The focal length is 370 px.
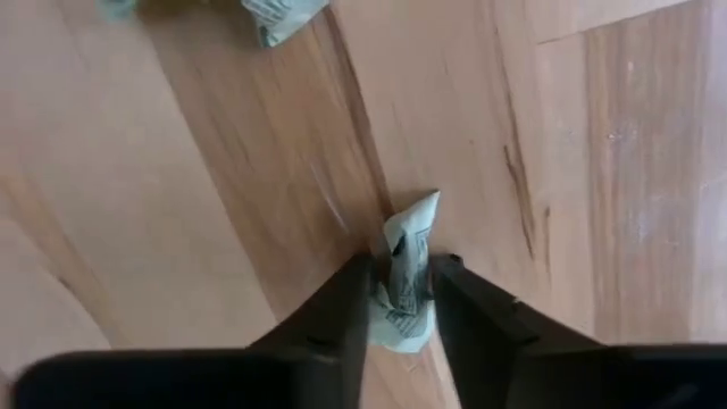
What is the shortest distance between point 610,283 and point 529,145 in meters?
0.06

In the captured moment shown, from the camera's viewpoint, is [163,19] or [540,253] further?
[540,253]

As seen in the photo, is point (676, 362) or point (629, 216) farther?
point (629, 216)

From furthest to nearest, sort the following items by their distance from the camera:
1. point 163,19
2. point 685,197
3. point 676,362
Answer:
point 685,197 > point 163,19 > point 676,362

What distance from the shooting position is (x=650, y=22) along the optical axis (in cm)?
9.5

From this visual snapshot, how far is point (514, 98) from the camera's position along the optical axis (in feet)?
0.33

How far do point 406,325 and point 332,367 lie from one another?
0.05m

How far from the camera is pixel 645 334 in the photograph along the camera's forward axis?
13.1 centimetres

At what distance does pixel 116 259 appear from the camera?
11.3 cm

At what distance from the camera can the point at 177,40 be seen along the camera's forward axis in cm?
9.2

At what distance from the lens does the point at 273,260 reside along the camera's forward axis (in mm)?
115

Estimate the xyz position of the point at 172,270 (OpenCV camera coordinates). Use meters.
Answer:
(-0.062, 0.021, 0.115)

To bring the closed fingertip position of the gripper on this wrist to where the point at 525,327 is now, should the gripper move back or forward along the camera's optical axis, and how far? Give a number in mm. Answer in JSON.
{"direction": "back", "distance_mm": 45}

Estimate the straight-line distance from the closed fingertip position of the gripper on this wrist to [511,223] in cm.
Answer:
3.6

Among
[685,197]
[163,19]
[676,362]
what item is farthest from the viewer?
[685,197]

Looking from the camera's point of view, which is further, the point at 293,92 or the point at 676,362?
the point at 293,92

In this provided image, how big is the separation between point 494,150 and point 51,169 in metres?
0.12

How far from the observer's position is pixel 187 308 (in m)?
0.12

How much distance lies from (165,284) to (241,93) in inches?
2.60

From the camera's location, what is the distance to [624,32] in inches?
3.75

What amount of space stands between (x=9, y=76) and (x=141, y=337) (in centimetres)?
8.4

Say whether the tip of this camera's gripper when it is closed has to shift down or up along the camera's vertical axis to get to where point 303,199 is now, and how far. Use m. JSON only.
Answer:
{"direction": "up", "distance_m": 0.020}

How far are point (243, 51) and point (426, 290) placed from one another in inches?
3.16

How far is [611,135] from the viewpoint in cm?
10.5

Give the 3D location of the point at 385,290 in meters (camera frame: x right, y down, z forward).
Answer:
(0.005, 0.024, 0.105)

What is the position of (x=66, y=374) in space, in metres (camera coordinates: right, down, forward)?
(-0.029, 0.016, 0.035)

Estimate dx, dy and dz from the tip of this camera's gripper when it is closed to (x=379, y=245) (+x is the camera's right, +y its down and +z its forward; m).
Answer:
(-0.007, -0.006, 0.005)
